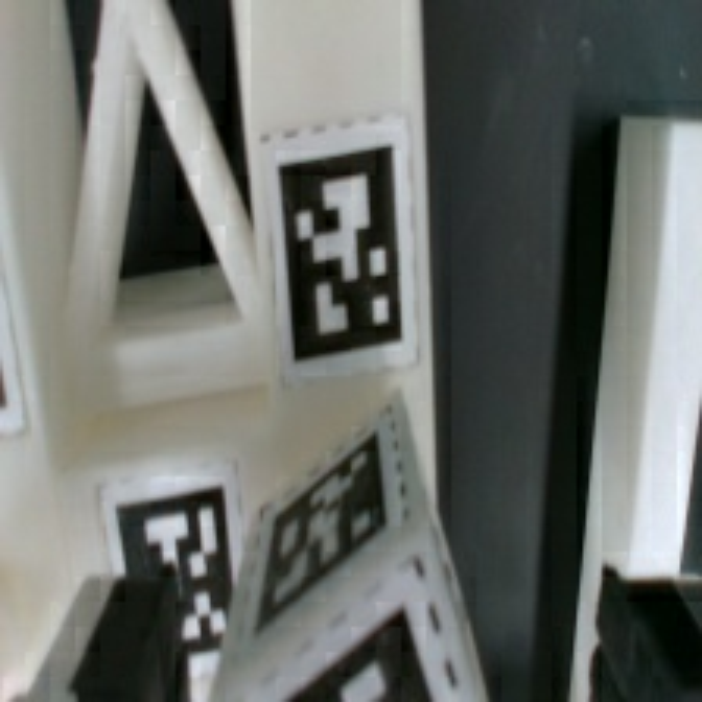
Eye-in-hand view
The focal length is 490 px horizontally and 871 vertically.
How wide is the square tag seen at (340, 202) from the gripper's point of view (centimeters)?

2.4 cm

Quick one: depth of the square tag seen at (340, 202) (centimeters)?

8.6 cm

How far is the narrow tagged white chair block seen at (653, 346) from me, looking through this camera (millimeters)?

168 mm

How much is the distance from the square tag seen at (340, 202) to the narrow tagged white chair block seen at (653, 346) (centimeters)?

13.2 cm

